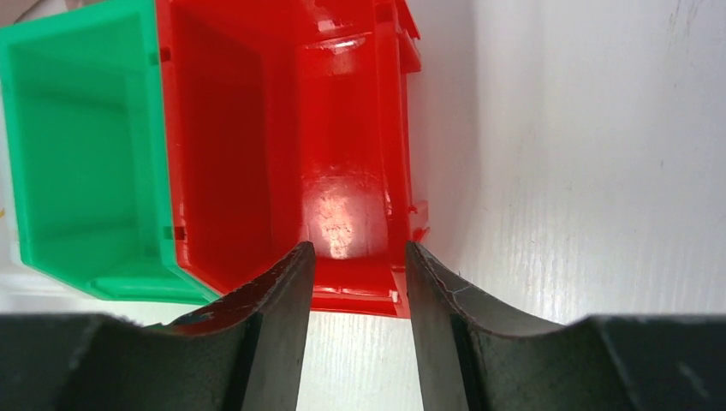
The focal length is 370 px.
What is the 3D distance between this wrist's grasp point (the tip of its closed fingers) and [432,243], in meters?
0.09

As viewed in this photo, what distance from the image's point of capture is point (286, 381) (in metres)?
0.09

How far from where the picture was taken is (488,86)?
21.2 centimetres

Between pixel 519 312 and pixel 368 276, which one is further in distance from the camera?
pixel 368 276

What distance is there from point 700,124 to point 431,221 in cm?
14.4

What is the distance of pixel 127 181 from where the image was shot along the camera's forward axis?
0.29 m

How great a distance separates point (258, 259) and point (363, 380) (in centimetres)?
10.8

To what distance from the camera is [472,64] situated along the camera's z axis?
0.702 feet

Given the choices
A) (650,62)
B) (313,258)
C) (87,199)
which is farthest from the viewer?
(87,199)

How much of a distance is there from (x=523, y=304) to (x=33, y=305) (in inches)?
16.70

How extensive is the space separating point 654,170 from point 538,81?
0.248ft

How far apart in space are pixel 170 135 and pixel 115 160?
130 millimetres

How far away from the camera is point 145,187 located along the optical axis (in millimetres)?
291

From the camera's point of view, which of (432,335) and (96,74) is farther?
(96,74)

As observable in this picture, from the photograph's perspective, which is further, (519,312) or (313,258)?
(313,258)

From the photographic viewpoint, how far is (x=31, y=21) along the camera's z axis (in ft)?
0.70

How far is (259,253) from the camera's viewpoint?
24.2cm

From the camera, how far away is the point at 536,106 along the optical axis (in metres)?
0.21

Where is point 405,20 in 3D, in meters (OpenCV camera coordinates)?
(0.021, -0.090, 0.178)

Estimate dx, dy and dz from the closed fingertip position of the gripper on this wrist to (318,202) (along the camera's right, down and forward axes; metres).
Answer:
(-0.027, -0.020, 0.098)

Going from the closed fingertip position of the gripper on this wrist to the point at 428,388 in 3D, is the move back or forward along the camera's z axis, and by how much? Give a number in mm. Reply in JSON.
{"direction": "back", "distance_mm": 59}

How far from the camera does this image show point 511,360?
0.05 metres

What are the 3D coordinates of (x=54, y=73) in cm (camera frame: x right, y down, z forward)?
(-19.9, -8.7, 23.8)

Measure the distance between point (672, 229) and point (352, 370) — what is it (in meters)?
0.20

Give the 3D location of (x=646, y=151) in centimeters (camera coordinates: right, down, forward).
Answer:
(15.0, -2.9, 19.2)

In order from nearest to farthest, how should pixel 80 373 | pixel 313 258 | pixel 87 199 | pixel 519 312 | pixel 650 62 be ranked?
pixel 80 373
pixel 519 312
pixel 313 258
pixel 650 62
pixel 87 199

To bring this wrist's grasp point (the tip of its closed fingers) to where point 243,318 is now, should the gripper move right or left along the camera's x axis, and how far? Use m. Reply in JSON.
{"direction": "left", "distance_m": 0.022}
